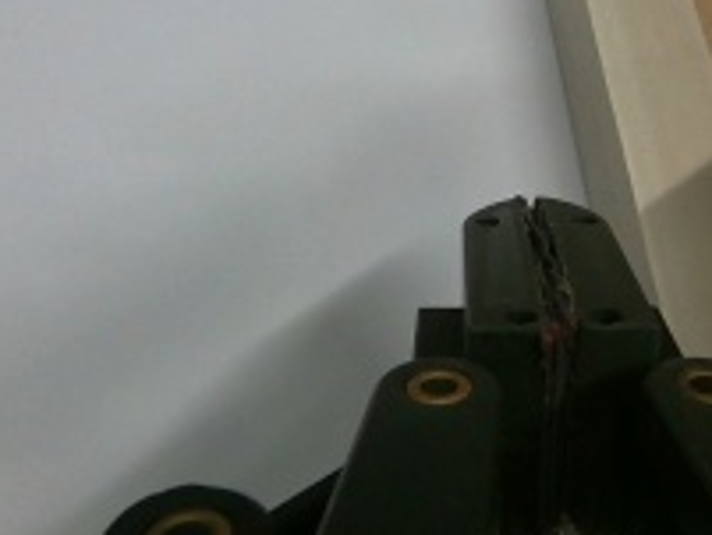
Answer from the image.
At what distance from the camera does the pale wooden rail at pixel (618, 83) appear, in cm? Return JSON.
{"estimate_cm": 13.3}
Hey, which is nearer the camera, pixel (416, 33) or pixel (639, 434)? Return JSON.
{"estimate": "pixel (639, 434)"}
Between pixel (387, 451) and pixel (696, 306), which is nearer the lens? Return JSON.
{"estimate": "pixel (387, 451)"}
